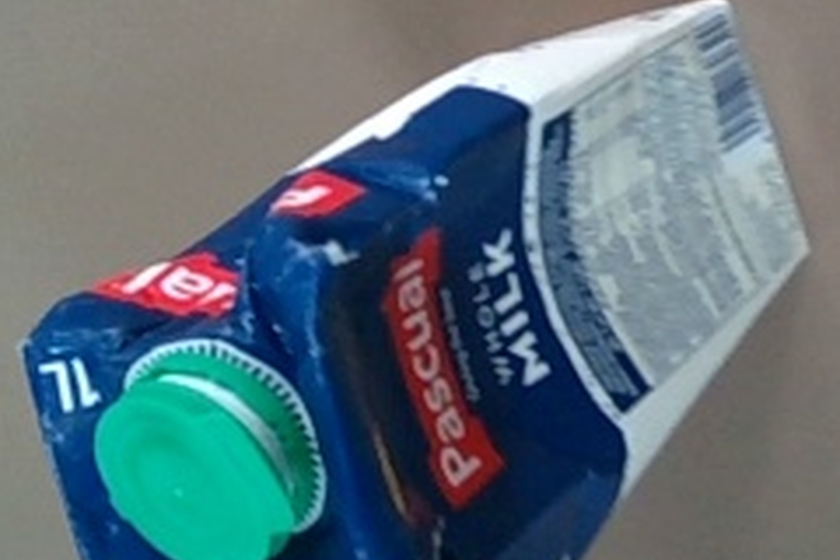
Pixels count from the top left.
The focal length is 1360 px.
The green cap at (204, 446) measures 31 mm across.
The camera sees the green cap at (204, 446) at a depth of 182 mm.
